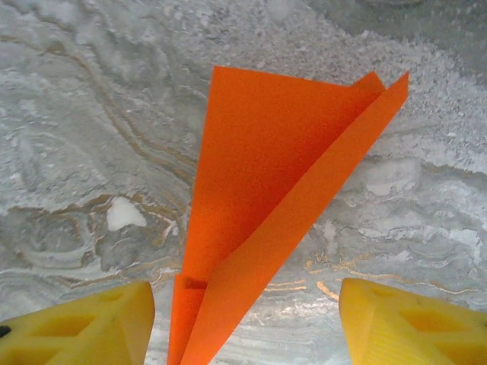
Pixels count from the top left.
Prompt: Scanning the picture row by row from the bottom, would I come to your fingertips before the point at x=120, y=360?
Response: No

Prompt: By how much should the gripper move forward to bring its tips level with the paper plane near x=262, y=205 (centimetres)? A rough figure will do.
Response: Approximately 6 cm

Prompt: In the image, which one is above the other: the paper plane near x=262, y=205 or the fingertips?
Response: The paper plane near x=262, y=205

